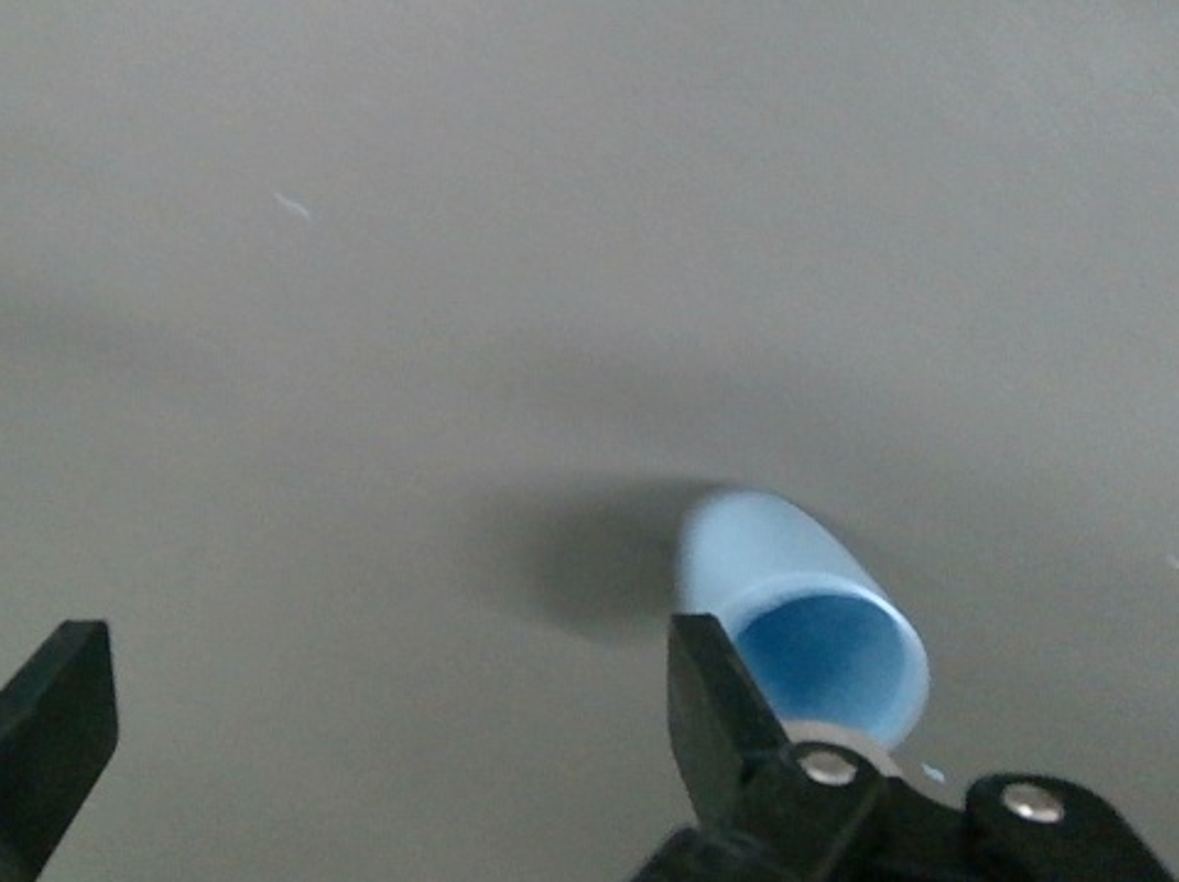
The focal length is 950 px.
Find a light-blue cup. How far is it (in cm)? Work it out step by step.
Position in the image: (864, 640)
Opposite edges: (694, 506), (906, 734)
Apparent size = √((906 - 694)² + (734 - 506)²) = 311 px
Physical size ≈ 12.5 cm
Depth = focal length × physical size / apparent size = 950 × 12.5 / 311 = 38.2 cm
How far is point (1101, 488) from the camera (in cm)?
42.7
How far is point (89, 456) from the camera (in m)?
0.458
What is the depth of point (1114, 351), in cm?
41.0
